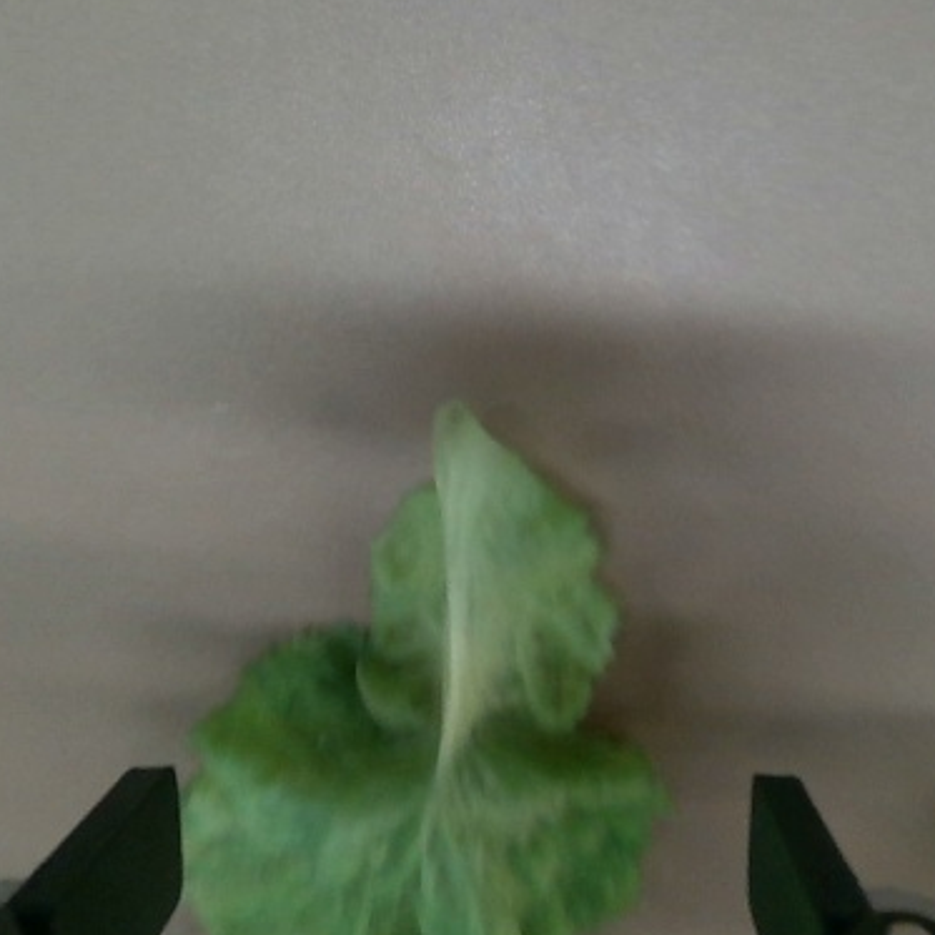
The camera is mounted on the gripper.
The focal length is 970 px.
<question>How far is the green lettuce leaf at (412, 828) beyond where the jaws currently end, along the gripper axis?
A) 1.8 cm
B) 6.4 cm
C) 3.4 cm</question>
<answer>B</answer>
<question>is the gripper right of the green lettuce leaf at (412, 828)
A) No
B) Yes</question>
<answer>B</answer>
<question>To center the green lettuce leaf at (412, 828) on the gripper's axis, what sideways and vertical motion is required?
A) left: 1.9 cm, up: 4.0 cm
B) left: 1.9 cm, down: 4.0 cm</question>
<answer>B</answer>
